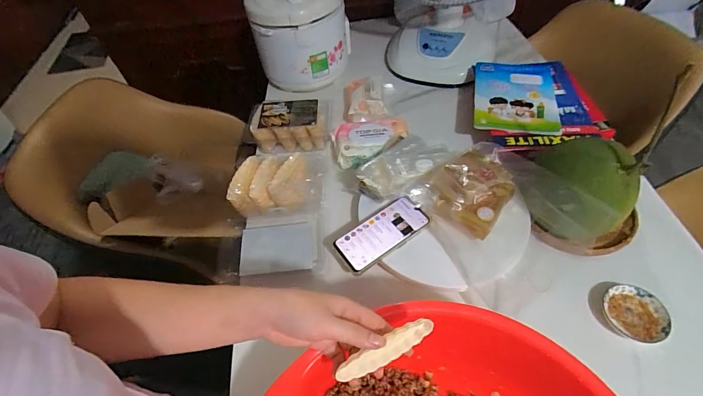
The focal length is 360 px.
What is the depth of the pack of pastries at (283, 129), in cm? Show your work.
Edge pixels: (248, 128), (327, 125)
True size across the view: about 18.3 cm
Size in pixels = sqrt((327 - 248)^2 + (128 - 125)^2) = 79 px
Depth = focal length * true size / size in pixels = 360 * 18.3 / 79 = 83.4 cm
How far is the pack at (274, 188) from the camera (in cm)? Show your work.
Edge pixels: (227, 189), (321, 181)
True size across the view: about 18.8 cm
Size in pixels = sqrt((321 - 227)^2 + (189 - 181)^2) = 94 px
Depth = focal length * true size / size in pixels = 360 * 18.8 / 94 = 72.0 cm
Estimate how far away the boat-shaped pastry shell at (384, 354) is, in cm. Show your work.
Edge pixels: (335, 379), (432, 321)
True size across the view: about 11.2 cm
Size in pixels = sqrt((432 - 335)^2 + (379 - 321)^2) = 113 px
Depth = focal length * true size / size in pixels = 360 * 11.2 / 113 = 35.7 cm
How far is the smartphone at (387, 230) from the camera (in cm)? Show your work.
Edge pixels: (344, 260), (418, 206)
True size across the view: about 16.1 cm
Size in pixels = sqrt((418 - 344)^2 + (260 - 206)^2) = 92 px
Depth = focal length * true size / size in pixels = 360 * 16.1 / 92 = 63.0 cm
